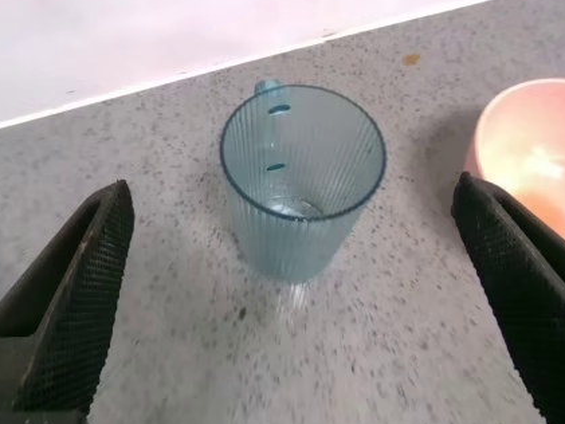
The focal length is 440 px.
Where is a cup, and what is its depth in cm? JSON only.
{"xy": [301, 148], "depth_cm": 27.0}
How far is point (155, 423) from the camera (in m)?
0.253
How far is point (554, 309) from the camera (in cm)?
8.0
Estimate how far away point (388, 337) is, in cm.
27.9
